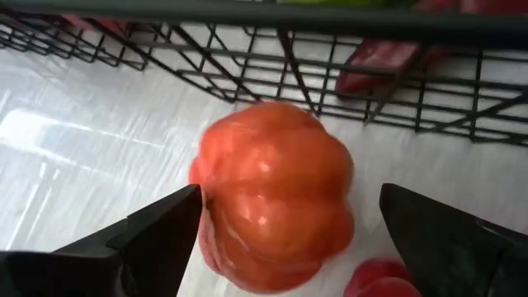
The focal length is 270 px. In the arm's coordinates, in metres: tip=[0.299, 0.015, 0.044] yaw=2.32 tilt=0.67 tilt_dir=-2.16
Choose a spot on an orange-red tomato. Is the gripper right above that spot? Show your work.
Orange-red tomato: pixel (276, 194)
Going straight down, the gripper lands at: (291, 197)
Gap right in the picture ~ -0.003 m
Gap up in the picture ~ -0.002 m
Picture right, in the arm's axes = (cos(yaw), sin(yaw)) = (cos(2.32), sin(2.32)) = (-0.681, 0.732)
Picture up, in the arm's axes = (-sin(yaw), cos(yaw)) = (-0.732, -0.681)
Move = gap right * picture right + gap up * picture up = -0.003 * (-0.681, 0.732) + (-0.002) * (-0.732, -0.681) = (0.004, -0.001) m
New position = tip + move = (0.299, 0.015) + (0.004, -0.001) = (0.303, 0.014) m
Distance to move = sqrt(0.004**2 + (-0.001)**2) = 0.004 m
Lined up (within 0.02 m)? 0.004 < 0.02, so yes
